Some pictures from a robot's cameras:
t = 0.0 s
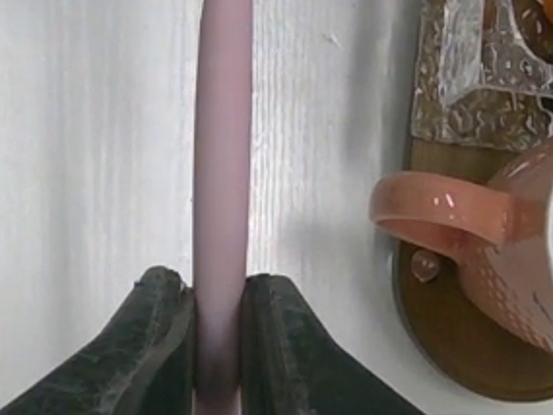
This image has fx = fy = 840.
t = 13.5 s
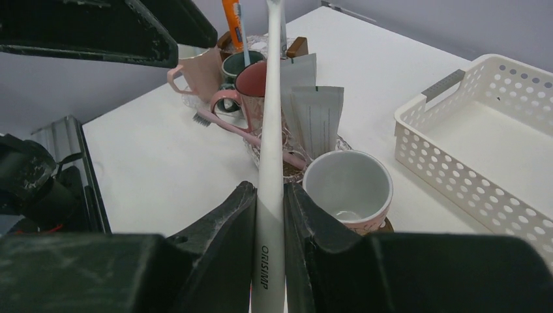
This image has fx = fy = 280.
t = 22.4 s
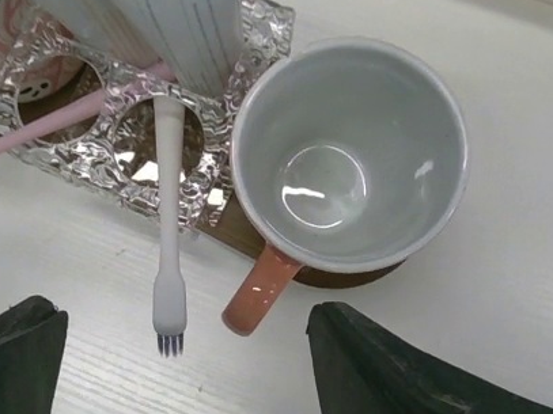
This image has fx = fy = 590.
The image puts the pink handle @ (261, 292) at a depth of 0.22 metres.
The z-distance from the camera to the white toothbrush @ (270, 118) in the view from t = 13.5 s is 0.14 metres.
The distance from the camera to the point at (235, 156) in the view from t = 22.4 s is 0.21 metres.
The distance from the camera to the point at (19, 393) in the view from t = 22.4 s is 0.11 metres.
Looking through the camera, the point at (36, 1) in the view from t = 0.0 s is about 0.34 metres away.
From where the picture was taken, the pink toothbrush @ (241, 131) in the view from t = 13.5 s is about 0.33 metres away.
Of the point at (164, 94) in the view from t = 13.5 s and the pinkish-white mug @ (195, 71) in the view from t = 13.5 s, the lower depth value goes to the pinkish-white mug @ (195, 71) in the view from t = 13.5 s.
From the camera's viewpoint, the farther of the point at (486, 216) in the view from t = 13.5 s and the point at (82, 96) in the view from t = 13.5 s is the point at (82, 96) in the view from t = 13.5 s.
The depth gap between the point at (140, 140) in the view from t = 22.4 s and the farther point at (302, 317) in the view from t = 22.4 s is 0.10 metres.
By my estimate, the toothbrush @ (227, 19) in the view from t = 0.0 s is 0.13 metres from the camera.
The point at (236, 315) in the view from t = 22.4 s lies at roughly 0.23 metres from the camera.
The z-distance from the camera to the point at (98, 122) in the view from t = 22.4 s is 0.23 metres.
